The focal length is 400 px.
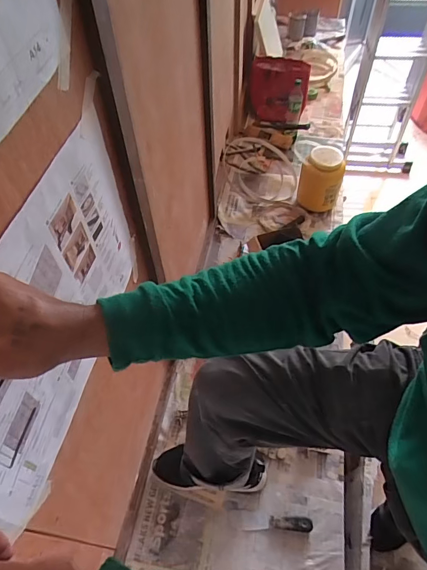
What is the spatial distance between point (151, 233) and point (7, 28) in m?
0.483

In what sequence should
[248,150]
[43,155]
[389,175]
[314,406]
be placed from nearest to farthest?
1. [43,155]
2. [314,406]
3. [248,150]
4. [389,175]

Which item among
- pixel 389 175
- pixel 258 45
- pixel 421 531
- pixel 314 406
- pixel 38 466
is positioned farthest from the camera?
pixel 389 175

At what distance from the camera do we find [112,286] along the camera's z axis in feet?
2.208

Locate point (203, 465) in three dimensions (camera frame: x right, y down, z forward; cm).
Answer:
(-2.2, 39.9, 87.6)

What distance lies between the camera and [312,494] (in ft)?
3.250

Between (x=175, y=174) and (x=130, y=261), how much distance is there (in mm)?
463

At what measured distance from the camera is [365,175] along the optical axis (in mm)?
2419

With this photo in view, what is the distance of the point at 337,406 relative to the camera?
56.5 centimetres

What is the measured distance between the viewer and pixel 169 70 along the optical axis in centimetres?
98.1

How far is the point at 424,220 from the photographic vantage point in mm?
285

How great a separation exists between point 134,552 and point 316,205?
3.977 ft

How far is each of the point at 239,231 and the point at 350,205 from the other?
4.234 feet

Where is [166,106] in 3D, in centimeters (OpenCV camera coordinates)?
(-13.7, -52.4, 116.3)

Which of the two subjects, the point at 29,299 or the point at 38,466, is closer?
the point at 29,299

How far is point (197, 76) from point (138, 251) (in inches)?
21.85

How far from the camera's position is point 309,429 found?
590 millimetres

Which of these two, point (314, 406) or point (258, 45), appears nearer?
point (314, 406)

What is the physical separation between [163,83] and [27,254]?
795 mm

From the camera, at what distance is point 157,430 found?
1.096 metres

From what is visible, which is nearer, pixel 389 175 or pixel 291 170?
pixel 291 170

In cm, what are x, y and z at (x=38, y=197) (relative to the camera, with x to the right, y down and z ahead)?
(-19.6, -9.9, 44.6)

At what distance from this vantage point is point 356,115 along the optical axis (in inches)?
88.92
